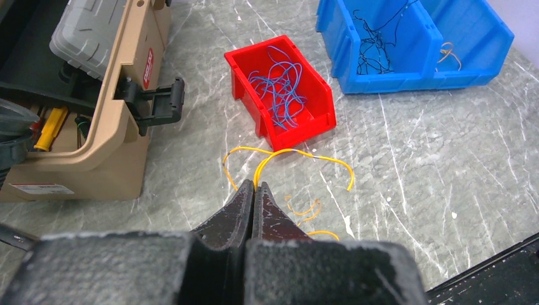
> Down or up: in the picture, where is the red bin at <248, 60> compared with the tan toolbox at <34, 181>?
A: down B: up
B
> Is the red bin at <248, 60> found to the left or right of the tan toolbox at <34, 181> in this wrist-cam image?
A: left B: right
B
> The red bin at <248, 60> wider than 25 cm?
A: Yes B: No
B
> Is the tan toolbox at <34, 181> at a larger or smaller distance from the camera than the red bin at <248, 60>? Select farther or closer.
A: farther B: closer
B
